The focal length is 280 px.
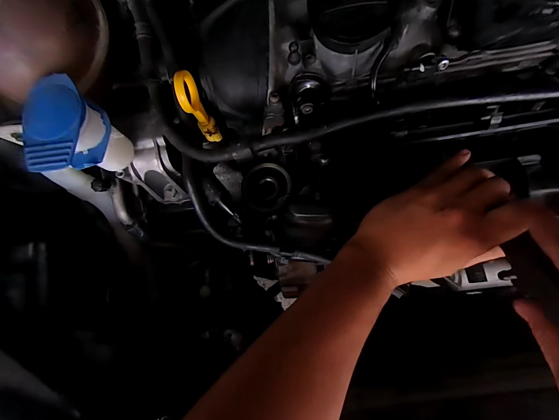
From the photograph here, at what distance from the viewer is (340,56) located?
11.43 inches

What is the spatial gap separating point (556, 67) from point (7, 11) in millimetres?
605

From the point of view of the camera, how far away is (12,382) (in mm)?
283

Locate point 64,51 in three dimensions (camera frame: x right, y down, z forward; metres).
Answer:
(-0.226, -0.166, 0.297)

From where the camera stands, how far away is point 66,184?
0.405 meters

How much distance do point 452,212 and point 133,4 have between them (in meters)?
0.383

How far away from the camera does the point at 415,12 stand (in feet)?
0.983

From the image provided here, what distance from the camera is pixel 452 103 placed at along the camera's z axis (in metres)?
0.263

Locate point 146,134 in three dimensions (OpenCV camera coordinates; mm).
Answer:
(-175, -99, 370)

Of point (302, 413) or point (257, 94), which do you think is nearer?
point (302, 413)

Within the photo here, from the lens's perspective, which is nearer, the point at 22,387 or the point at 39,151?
the point at 39,151

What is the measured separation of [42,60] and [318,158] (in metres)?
0.300

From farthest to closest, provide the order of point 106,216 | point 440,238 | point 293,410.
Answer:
1. point 106,216
2. point 440,238
3. point 293,410

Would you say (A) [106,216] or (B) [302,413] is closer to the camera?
(B) [302,413]

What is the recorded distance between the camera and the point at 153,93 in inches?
12.32

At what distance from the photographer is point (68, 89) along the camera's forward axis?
26.8 cm

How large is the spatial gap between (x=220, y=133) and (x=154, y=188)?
166mm

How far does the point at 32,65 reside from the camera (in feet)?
0.939

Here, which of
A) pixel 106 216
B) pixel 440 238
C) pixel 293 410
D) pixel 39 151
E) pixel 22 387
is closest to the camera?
pixel 293 410

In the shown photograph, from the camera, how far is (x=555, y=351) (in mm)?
167

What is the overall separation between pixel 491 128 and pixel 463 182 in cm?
10.5

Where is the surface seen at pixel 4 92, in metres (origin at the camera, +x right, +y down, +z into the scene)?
(-0.282, -0.120, 0.289)

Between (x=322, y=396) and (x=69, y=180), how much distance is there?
1.420ft
